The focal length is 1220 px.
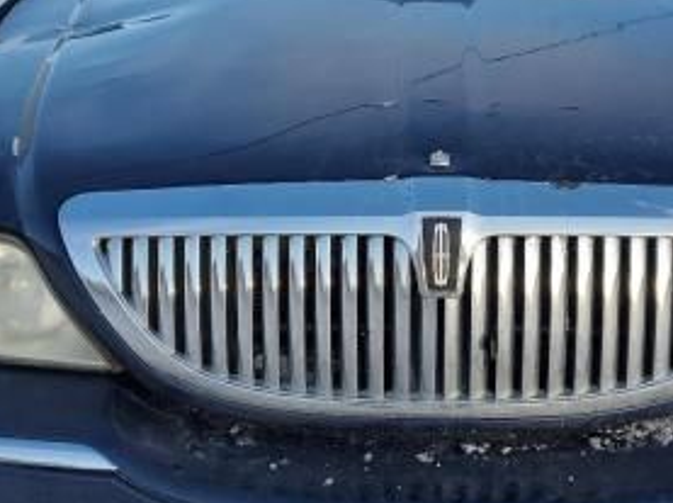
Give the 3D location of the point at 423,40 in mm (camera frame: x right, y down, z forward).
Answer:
(140, -338, 1934)

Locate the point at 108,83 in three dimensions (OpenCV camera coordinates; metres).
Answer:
(-0.34, -0.25, 1.84)

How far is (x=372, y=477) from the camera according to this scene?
148 centimetres

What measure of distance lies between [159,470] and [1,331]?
0.30 m

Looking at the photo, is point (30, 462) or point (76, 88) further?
point (76, 88)

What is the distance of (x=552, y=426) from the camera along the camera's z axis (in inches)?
60.1

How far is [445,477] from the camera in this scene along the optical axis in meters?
1.47

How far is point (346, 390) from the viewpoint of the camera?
153cm

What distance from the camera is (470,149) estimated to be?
1.57 meters

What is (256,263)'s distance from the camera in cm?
150

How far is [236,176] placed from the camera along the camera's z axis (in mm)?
1553

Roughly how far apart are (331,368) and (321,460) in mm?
113

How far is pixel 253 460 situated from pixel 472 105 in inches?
22.3

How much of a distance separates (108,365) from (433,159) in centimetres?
50

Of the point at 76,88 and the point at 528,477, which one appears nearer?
the point at 528,477

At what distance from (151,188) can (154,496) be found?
0.38 metres

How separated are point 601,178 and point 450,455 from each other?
0.39 meters

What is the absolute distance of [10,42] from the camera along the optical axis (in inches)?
82.7

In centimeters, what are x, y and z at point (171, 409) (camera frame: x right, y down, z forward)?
(-21, 20, 159)

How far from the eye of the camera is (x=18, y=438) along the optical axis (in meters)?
1.53

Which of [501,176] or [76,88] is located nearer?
[501,176]
